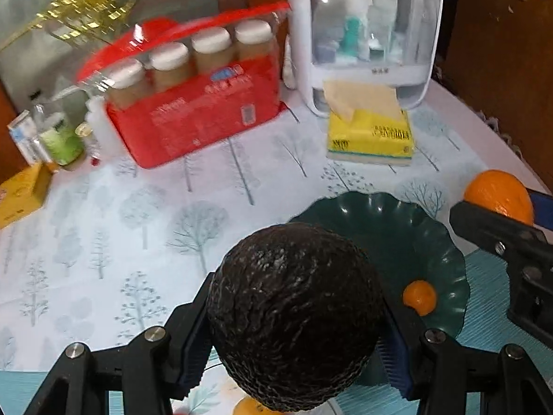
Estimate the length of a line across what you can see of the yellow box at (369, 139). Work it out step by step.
Actual span ≈ 7.8 cm
Edges: (369, 162), (371, 111)
Apparent span = √((371 - 369)² + (162 - 111)²) = 51 px
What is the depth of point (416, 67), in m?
0.427
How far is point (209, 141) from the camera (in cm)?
47.2
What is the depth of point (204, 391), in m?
0.252
